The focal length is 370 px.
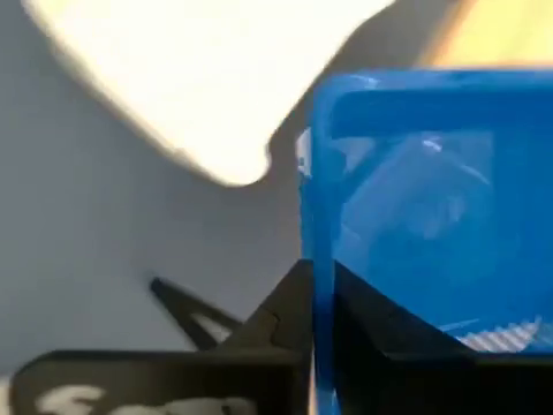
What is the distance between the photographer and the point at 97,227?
24.5 cm

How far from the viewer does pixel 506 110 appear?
0.137 metres

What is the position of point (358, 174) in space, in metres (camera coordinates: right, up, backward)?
(0.030, 0.012, -0.136)

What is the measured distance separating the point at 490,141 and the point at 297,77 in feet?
0.434

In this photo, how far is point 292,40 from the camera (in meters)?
0.241

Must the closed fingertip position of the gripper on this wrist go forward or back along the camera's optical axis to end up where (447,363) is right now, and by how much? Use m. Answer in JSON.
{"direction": "back", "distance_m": 0.070}

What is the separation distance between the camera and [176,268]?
0.276 m

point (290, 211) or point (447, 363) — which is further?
point (290, 211)

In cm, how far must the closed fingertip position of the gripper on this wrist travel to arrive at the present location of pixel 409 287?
5.7

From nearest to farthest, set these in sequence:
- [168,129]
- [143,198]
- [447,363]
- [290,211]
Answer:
[447,363] < [168,129] < [143,198] < [290,211]

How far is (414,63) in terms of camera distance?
373 mm

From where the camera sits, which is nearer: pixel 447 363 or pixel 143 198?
pixel 447 363

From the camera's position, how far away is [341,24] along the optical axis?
25.3cm

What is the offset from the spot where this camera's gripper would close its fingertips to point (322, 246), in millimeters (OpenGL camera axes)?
(0, 10, 20)

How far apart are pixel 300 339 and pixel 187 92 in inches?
7.43

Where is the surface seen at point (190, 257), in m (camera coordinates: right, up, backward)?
(-0.064, -0.038, -0.281)

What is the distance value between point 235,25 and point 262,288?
203 millimetres

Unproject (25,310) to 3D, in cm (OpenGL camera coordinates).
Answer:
(-15.4, -6.3, -22.8)

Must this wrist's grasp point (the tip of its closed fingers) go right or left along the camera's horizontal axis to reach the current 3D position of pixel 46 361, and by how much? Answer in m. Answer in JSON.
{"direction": "left", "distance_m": 0.033}

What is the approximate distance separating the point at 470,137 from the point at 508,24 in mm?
120

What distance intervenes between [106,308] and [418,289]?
205 mm

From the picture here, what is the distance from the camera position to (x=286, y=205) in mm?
323

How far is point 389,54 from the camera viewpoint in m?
0.356

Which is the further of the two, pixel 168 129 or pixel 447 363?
pixel 168 129

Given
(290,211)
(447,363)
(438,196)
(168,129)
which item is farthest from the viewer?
(290,211)

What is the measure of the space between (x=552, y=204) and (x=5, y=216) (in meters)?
0.281

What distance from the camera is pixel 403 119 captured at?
130mm
